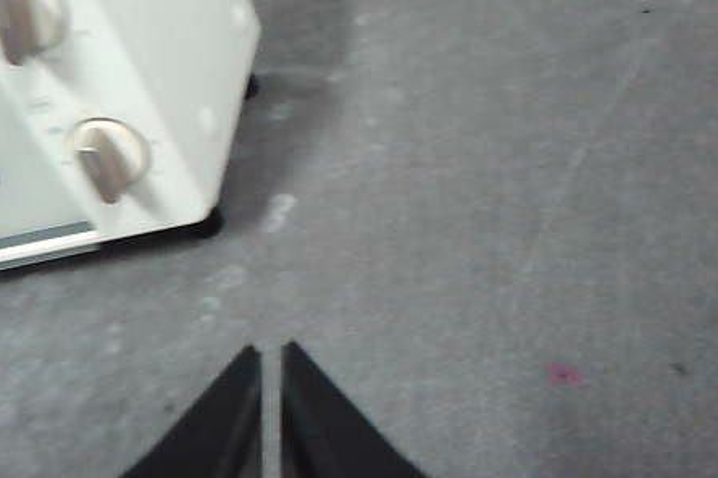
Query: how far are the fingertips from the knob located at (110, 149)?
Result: About 22.4 cm.
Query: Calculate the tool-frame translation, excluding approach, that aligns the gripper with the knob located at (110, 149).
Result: Left: 7.2 cm, then down: 2.9 cm.
